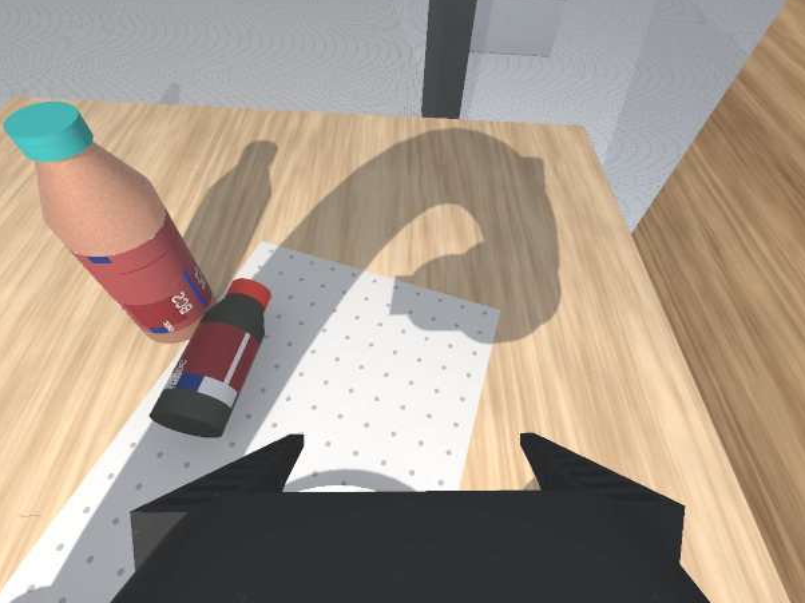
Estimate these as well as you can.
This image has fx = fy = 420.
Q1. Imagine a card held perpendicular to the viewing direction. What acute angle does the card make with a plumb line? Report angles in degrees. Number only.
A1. 56

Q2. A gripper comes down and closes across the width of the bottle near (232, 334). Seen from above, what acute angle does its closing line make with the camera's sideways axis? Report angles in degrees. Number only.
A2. 7

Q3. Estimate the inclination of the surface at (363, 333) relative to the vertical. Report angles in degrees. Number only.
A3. 90

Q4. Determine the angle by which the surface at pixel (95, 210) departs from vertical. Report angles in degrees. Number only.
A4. 24

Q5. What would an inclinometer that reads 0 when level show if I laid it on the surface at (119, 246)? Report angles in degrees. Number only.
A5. 90

